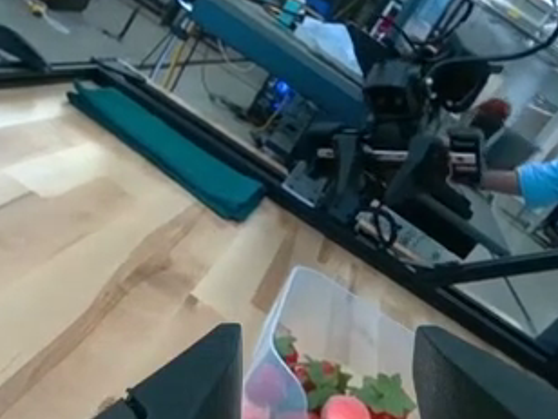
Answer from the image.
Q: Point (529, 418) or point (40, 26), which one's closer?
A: point (529, 418)
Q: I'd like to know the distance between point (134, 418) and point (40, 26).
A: about 338.5cm
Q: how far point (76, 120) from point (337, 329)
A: about 32.5cm
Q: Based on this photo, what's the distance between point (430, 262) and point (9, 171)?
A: about 51.1cm
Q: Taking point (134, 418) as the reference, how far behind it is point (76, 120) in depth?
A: about 50.6cm
